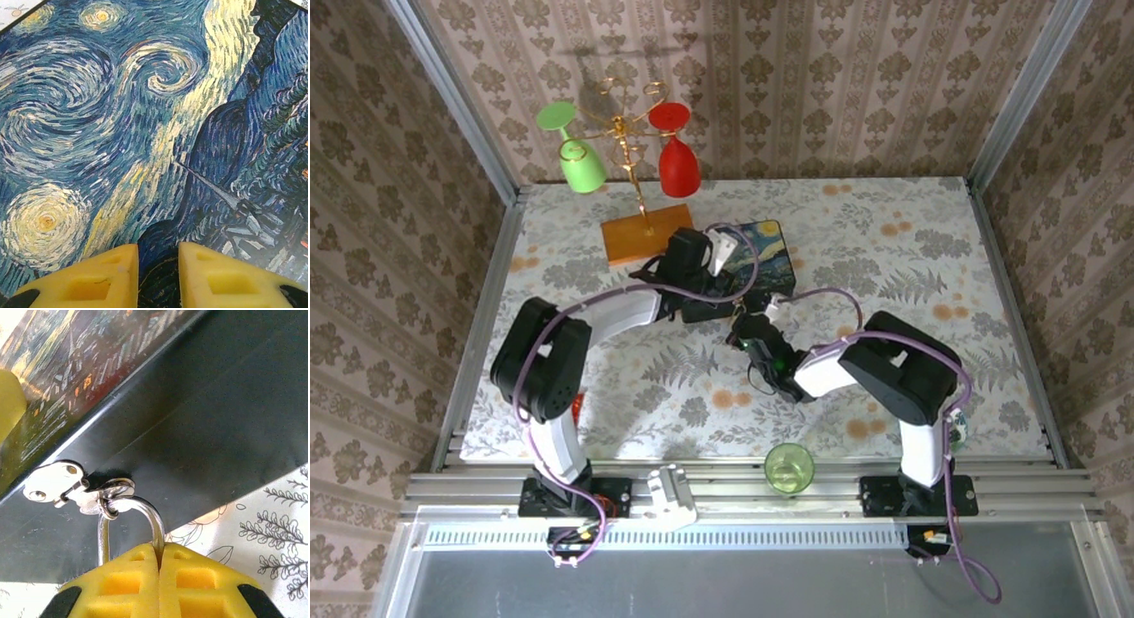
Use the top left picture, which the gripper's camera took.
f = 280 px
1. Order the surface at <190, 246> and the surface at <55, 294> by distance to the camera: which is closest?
The surface at <55, 294>, it seems.
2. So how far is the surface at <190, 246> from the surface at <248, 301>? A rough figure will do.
The distance is about 3cm.
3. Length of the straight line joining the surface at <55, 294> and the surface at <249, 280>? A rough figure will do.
Best guess: 5cm.
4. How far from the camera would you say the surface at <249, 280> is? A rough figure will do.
About 7cm from the camera.
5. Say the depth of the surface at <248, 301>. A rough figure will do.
It's about 6cm away.
